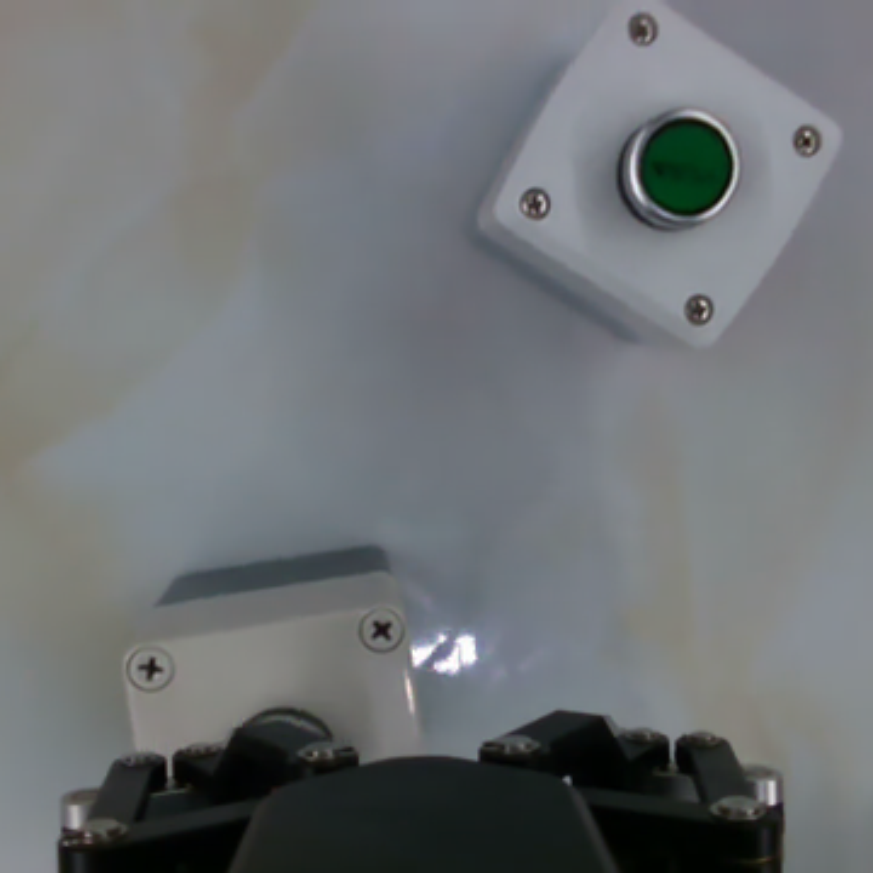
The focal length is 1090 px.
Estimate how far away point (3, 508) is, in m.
0.360
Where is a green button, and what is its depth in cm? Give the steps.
Position in the image: (689, 158)
Endpoints: (669, 212), (705, 122)
Apparent span = sqrt((705 - 669)**2 + (212 - 122)**2) = 97 px
Actual span ~ 2.4 cm
Distance = focal length * actual span / apparent span = 1090 * 2.4 / 97 = 27.0 cm
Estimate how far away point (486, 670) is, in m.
0.380
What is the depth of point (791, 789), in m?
0.394
